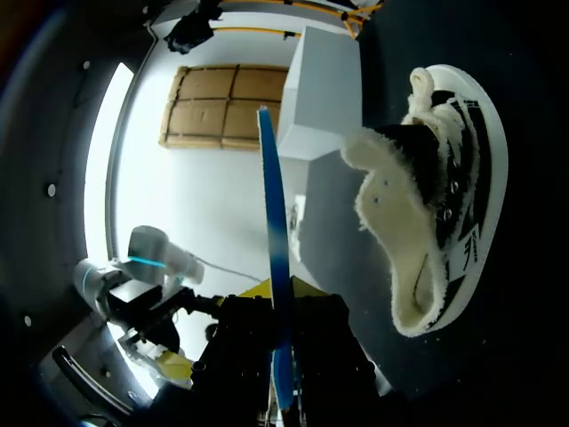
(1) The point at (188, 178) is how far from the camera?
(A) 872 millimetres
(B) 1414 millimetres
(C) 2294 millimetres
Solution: B
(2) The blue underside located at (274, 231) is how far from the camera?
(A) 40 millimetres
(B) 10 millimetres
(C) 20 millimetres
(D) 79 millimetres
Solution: D
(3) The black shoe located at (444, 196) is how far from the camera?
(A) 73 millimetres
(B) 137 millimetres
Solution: A
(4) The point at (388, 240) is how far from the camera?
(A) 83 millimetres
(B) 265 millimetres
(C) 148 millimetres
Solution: C
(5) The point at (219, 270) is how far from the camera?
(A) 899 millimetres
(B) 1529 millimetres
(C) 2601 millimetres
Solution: B
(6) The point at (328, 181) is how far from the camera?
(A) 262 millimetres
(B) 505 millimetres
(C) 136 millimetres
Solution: B
